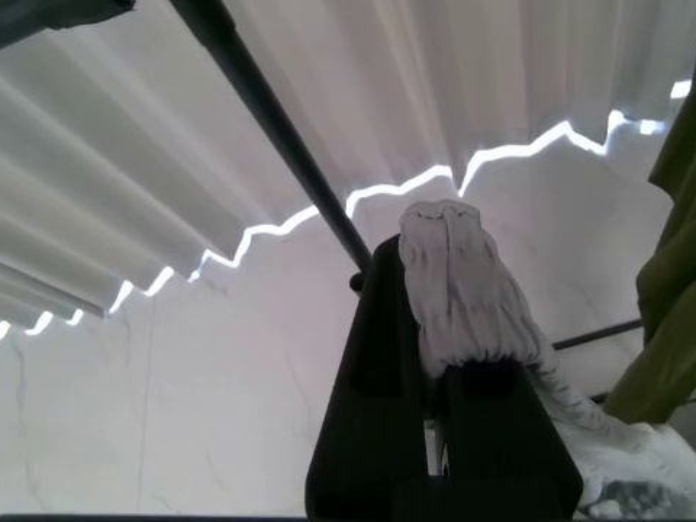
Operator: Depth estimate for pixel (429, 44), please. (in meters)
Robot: ~1.048 m
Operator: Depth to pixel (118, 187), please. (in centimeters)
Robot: ~128.5 cm
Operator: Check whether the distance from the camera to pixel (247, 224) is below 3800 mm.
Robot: yes
